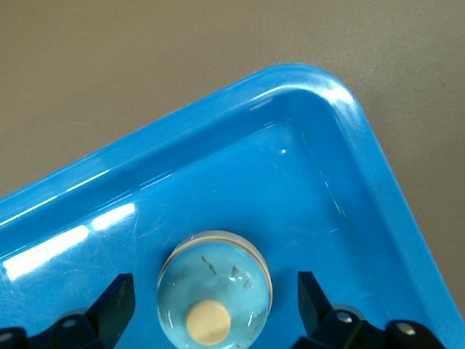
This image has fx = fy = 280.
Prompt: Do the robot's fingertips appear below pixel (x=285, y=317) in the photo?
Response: no

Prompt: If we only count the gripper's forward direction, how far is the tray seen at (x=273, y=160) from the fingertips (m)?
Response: about 0.010 m

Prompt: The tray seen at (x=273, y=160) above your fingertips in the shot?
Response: yes

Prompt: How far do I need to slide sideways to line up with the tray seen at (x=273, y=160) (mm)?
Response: right 34 mm

